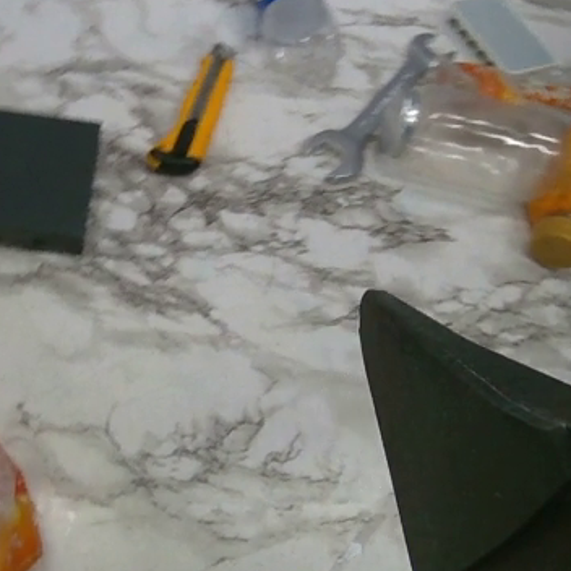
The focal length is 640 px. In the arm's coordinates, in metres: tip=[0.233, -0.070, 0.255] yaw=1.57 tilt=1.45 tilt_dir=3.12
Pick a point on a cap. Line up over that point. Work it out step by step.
Cap: pixel (562, 240)
Going straight down, the gripper lands at: (115, 497)
Error right in the picture ≈ 0.311 m
Error up in the picture ≈ 0.174 m
Picture right, in the arm's axes = (cos(yaw), sin(yaw)) = (cos(1.57), sin(1.57)) = (0.001, 1.000)
Picture up, in the arm's axes = (-sin(yaw), cos(yaw)) = (-1.000, 0.001)
Move = error right × picture right + error up × picture up = 0.311 × (0.001, 1.000) + 0.174 × (-1.000, 0.001) = (-0.174, 0.311) m
Goal = tip + move = (0.233, -0.070) + (-0.174, 0.311) = (0.059, 0.241) m
Length of the move = √((-0.174)² + 0.311²) = 0.356 m
Already lined up (within 0.02 m)? 0.356 ≥ 0.02, so no
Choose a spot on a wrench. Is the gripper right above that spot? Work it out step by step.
Wrench: pixel (349, 141)
Going straight down, the gripper lands at: (115, 497)
Error right in the picture ≈ 0.172 m
Error up in the picture ≈ 0.274 m
Picture right, in the arm's axes = (cos(yaw), sin(yaw)) = (cos(1.57), sin(1.57)) = (0.001, 1.000)
Picture up, in the arm's axes = (-sin(yaw), cos(yaw)) = (-1.000, 0.001)
Move = error right × picture right + error up × picture up = 0.172 × (0.001, 1.000) + 0.274 × (-1.000, 0.001) = (-0.274, 0.172) m
Goal = tip + move = (0.233, -0.070) + (-0.274, 0.172) = (-0.041, 0.102) m
Length of the move = √((-0.274)² + 0.172²) = 0.324 m
Lined up (within 0.02 m)? 0.324 ≥ 0.02, so no
